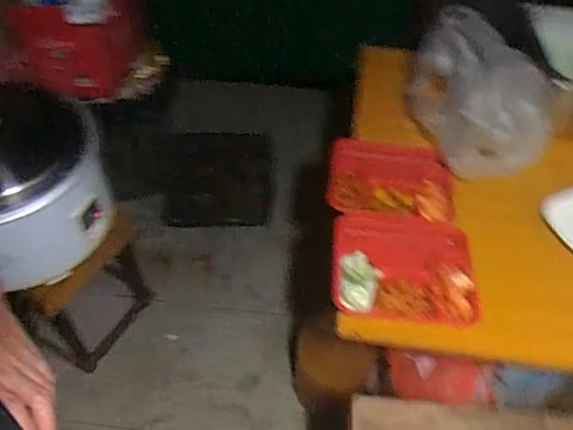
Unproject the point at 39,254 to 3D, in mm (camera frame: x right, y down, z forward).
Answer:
(-464, 74, 974)

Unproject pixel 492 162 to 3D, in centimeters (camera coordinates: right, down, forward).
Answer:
(37.6, -9.6, 94.8)

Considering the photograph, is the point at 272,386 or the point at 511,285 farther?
the point at 272,386

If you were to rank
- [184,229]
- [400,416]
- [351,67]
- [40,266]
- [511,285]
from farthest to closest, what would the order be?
[184,229], [351,67], [40,266], [511,285], [400,416]

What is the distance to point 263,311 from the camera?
1559 mm

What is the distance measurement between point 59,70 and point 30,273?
0.59 meters

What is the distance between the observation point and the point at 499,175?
3.126 ft

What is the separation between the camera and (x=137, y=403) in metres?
1.39

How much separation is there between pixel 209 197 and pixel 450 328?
1094mm

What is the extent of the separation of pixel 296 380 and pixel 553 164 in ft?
2.83

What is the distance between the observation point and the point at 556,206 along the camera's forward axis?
93.7cm

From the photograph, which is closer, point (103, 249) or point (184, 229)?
point (103, 249)

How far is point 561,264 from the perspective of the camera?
91.7 cm

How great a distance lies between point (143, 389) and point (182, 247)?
0.45 meters

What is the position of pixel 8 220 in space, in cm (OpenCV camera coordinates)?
(-47.9, 0.9, 89.4)

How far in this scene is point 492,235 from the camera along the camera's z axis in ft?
3.03

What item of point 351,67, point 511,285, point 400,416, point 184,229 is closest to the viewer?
point 400,416

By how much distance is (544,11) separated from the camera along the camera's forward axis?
1.15m

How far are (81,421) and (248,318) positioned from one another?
20.28 inches

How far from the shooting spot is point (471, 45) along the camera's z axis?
3.024 ft

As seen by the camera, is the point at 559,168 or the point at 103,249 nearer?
the point at 559,168

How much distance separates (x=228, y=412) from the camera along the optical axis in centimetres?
138.8

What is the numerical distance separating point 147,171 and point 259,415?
834mm
